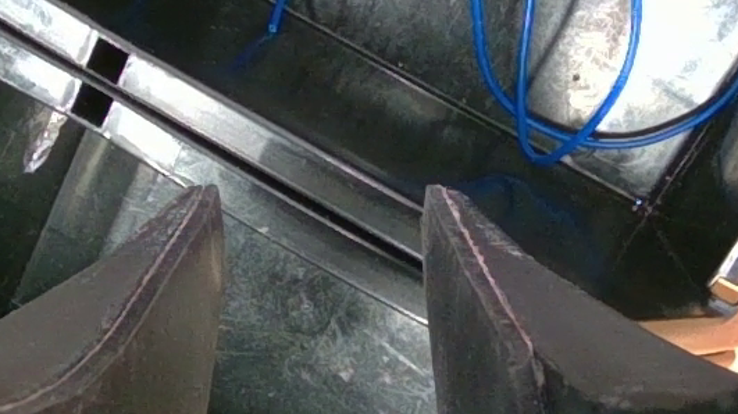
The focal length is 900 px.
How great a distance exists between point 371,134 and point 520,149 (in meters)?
0.05

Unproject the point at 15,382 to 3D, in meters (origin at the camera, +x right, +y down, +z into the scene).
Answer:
(-0.028, 0.014, 0.072)

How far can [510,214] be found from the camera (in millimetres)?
182

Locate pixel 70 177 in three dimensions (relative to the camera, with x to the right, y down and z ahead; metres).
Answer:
(-0.086, -0.009, 0.256)

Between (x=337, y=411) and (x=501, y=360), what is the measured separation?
0.19m

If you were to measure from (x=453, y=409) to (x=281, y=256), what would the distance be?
0.482 feet

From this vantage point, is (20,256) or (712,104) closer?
(712,104)

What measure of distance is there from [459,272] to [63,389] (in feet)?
0.17

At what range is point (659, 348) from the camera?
0.08 metres

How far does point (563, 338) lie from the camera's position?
3.36 inches

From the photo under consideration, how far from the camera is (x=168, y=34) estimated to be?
173 millimetres

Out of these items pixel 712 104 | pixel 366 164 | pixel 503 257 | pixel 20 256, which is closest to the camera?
pixel 503 257

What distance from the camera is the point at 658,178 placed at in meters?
0.23

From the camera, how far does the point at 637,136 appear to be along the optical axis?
0.23 metres

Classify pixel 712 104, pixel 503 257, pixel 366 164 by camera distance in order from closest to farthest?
1. pixel 503 257
2. pixel 366 164
3. pixel 712 104

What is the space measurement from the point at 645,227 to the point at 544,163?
2.9 cm

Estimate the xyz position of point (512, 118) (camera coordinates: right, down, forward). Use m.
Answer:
(0.036, -0.023, 0.228)

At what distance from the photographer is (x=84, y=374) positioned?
0.07m

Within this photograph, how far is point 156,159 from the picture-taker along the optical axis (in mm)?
166

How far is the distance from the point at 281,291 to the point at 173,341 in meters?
0.15

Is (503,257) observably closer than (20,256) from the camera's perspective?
Yes

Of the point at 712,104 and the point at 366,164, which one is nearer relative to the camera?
the point at 366,164

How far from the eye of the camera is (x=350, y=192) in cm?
16.1
